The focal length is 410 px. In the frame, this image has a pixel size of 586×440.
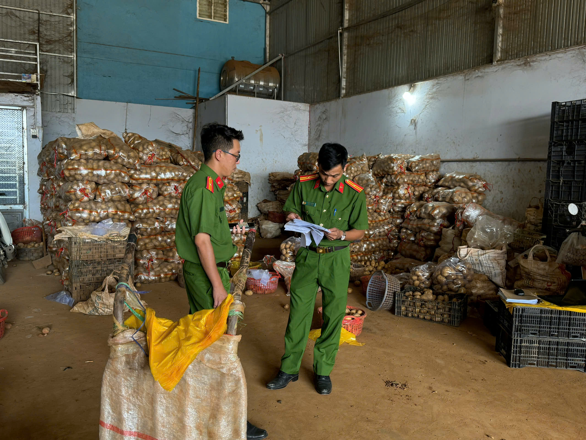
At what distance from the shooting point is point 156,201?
5.57 metres

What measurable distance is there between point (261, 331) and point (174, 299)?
144 centimetres

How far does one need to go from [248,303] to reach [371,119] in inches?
216

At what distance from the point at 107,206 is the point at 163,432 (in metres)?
4.02

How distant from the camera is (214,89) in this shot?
12055 mm

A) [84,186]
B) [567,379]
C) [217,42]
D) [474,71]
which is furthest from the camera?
[217,42]

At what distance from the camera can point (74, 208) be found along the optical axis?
498cm

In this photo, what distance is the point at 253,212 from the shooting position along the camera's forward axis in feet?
35.2

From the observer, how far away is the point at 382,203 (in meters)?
6.81

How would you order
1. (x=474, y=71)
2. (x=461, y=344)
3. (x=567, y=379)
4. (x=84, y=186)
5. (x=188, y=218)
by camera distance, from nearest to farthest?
(x=188, y=218) → (x=567, y=379) → (x=461, y=344) → (x=84, y=186) → (x=474, y=71)

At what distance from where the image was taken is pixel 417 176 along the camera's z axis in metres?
6.96

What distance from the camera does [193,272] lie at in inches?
92.5

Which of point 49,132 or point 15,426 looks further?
point 49,132

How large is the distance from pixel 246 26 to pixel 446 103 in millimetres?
7470

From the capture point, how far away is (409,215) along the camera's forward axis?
22.0 feet

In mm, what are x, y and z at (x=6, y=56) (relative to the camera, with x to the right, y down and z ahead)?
(-6534, -3717, 9445)

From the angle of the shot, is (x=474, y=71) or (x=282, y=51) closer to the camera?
(x=474, y=71)

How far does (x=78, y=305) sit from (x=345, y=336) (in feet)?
9.65

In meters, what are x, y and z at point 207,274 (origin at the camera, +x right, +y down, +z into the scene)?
(-0.45, 0.29, 2.20)

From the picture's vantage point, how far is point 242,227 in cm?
379

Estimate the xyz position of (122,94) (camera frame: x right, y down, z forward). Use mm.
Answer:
(-4527, -3346, 11008)

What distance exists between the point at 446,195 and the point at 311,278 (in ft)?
13.5
